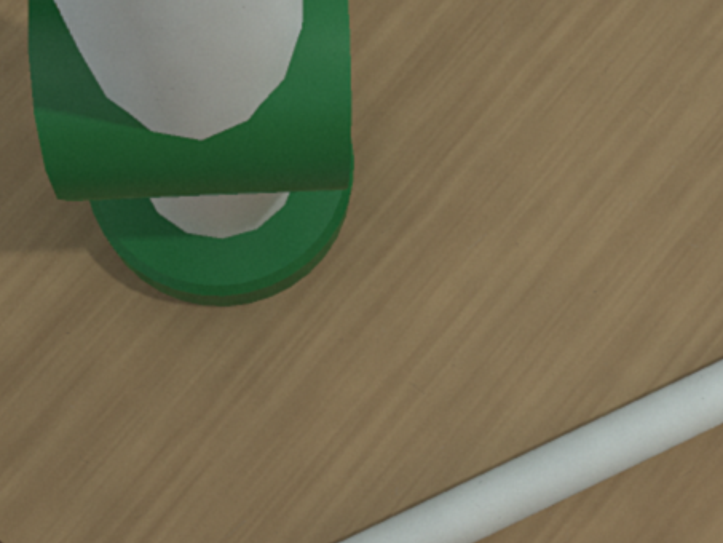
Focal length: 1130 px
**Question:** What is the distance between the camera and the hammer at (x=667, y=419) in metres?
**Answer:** 0.510 m

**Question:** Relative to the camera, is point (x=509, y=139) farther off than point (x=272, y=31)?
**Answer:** yes

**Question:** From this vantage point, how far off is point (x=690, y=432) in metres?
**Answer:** 0.514 m

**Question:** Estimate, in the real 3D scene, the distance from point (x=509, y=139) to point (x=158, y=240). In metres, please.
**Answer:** 0.179 m

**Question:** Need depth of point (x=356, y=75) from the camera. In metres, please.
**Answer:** 0.562 m

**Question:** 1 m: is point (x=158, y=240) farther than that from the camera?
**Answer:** no

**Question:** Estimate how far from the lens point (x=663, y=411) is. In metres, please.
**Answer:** 0.511 m

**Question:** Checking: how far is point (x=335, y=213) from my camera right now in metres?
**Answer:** 0.511 m

